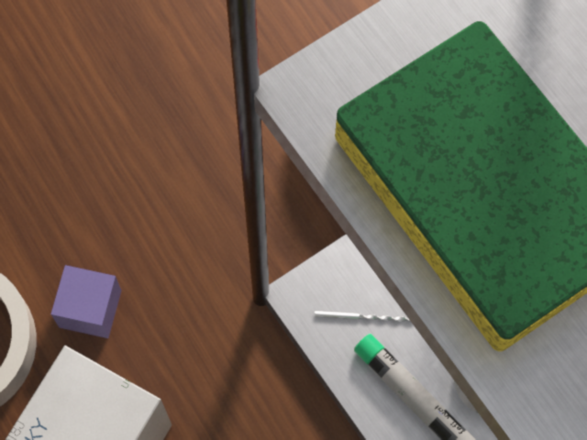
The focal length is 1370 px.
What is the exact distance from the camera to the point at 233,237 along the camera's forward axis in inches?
34.62

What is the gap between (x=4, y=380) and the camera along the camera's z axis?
82.4 cm

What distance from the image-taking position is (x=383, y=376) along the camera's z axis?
820 millimetres

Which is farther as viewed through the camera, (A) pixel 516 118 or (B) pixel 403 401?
(B) pixel 403 401

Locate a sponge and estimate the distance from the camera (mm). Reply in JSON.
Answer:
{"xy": [478, 180], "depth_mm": 522}

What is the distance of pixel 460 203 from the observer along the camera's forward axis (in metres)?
0.519

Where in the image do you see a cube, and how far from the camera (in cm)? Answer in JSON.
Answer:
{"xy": [86, 302], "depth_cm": 83.2}

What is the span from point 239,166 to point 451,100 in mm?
375

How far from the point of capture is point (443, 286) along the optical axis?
535mm

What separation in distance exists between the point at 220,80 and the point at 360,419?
0.817 feet

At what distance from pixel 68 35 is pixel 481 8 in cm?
42.3

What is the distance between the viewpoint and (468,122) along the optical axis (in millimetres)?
530

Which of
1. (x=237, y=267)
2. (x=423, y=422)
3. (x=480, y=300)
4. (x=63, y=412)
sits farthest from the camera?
(x=237, y=267)

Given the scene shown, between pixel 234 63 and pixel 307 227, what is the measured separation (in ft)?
1.157

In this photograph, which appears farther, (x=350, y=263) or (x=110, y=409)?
(x=350, y=263)

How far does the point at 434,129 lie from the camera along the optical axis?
1.735ft

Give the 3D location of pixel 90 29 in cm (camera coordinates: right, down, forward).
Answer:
(-13.8, -12.9, 92.8)

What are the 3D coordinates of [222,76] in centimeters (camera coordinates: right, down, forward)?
(-4.8, -9.6, 91.7)

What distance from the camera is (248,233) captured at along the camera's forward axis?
2.414 ft
